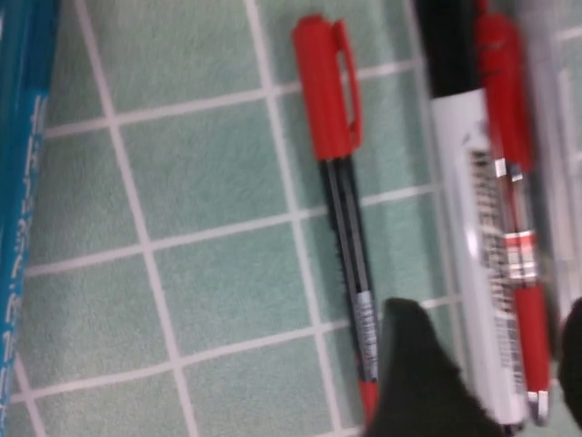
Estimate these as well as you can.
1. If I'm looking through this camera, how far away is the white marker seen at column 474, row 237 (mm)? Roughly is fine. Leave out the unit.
162
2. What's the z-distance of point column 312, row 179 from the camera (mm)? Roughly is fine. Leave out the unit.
165
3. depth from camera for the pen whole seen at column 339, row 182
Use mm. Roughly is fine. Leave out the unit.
158
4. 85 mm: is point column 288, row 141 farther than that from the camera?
Yes
